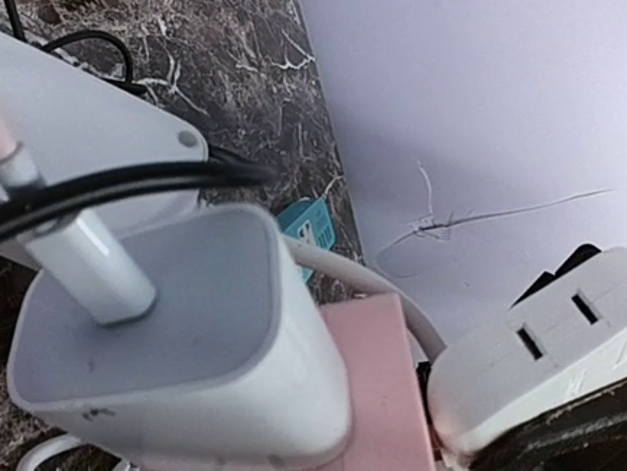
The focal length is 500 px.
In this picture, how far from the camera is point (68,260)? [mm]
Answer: 53 mm
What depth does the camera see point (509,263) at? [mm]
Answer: 732 mm
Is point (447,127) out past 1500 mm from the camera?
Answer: no
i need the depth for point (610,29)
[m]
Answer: 0.612 m
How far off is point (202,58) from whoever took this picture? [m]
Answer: 0.373 m
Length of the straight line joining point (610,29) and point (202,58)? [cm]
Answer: 60.9 cm
